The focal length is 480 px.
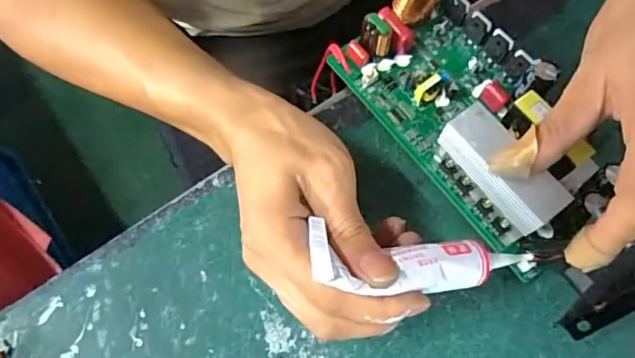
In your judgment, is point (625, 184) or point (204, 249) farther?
point (204, 249)

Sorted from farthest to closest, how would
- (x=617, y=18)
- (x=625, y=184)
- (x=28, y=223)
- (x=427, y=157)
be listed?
(x=28, y=223) → (x=427, y=157) → (x=617, y=18) → (x=625, y=184)

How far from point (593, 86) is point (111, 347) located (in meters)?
0.278

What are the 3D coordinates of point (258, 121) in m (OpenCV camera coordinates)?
(-0.030, -0.030, 0.247)

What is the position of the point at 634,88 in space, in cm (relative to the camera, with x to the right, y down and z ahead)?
(13.0, -3.7, 19.7)

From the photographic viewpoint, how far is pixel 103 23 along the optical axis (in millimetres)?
298

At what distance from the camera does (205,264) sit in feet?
0.918

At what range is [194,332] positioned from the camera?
0.872 ft

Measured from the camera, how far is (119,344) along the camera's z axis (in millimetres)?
263

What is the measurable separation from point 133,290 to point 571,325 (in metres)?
0.239

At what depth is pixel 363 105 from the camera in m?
0.319

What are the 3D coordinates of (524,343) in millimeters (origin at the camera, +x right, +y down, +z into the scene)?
(115, 92, 267)

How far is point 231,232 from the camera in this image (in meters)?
0.287

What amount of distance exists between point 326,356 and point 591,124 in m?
0.177

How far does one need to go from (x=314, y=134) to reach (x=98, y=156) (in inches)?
39.84

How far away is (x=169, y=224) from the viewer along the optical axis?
289 millimetres

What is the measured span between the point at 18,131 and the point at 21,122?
0.040 m

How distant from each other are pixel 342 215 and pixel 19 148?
1126mm

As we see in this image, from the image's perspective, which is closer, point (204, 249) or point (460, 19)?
point (204, 249)

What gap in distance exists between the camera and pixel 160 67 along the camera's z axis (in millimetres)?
288

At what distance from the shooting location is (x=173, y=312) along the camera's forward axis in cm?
27.0

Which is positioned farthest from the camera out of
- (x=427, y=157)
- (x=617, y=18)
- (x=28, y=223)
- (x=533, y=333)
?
(x=28, y=223)

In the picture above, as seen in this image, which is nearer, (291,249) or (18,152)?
(291,249)
